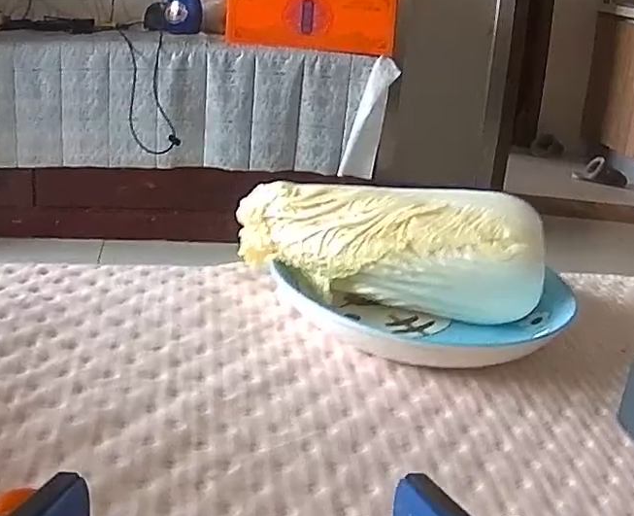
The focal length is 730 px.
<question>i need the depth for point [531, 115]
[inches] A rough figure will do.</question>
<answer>Its depth is about 140 inches.</answer>
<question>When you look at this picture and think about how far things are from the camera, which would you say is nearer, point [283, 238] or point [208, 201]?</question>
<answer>The nearer one is point [283, 238].</answer>
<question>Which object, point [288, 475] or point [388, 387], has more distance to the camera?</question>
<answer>point [388, 387]</answer>
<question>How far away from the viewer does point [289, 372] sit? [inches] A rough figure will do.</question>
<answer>It's roughly 16 inches from the lens.</answer>
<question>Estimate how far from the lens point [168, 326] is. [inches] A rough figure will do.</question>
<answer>17 inches, roughly.</answer>
